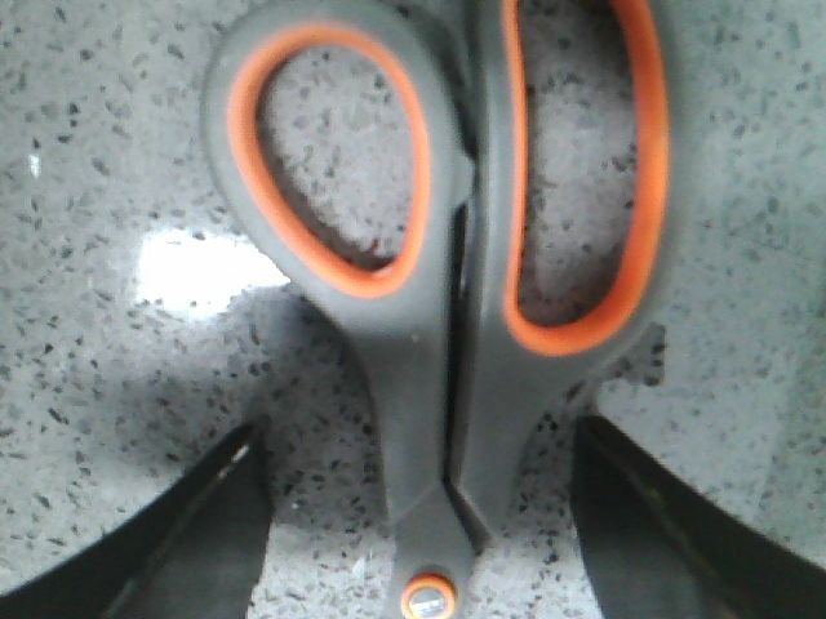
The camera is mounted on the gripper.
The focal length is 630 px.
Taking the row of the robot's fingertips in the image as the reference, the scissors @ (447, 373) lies above it.
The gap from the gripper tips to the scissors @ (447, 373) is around 2 centimetres.
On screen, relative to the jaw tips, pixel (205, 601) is lower.
